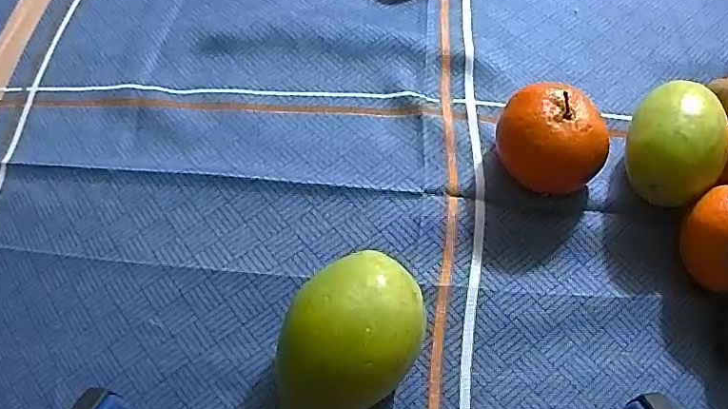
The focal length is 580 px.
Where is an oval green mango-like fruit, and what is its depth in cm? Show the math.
Location: (350, 338)
Opposite edges: (290, 301), (399, 382)
Size in pixels = sqrt((399 - 290)**2 + (382 - 301)**2) = 136 px
Actual size ~ 3.8 cm
Distance = focal length * actual size / size in pixels = 580 * 3.8 / 136 = 16.2 cm
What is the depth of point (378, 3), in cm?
25.0
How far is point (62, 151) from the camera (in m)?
0.225
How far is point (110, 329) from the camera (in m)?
0.190
